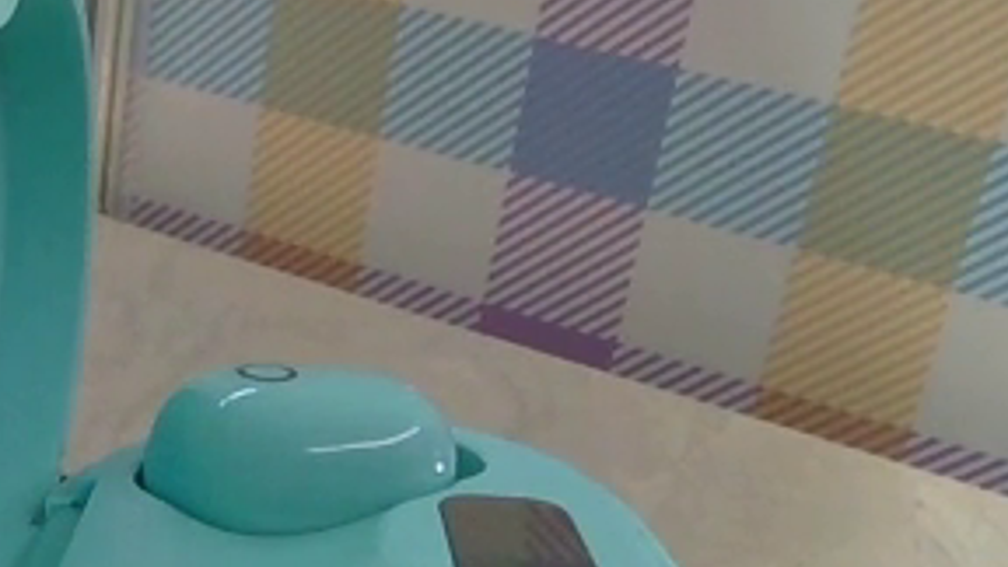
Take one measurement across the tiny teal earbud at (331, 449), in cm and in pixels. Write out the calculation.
Real span ≈ 2.0 cm
Edge pixels: (145, 449), (453, 449)
Span in pixels = 453 − 145 = 308 px
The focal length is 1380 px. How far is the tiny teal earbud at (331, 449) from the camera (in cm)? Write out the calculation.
Depth = focal length × real span / span in pixels = 1380 × 2.0 / 308 = 9.0 cm
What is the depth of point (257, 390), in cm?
9.1
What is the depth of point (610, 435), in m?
0.708
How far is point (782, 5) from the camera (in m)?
0.771
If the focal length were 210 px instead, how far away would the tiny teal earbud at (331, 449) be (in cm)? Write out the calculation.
Depth = focal length × real span / span in pixels = 210 × 2.0 / 308 = 1.4 cm
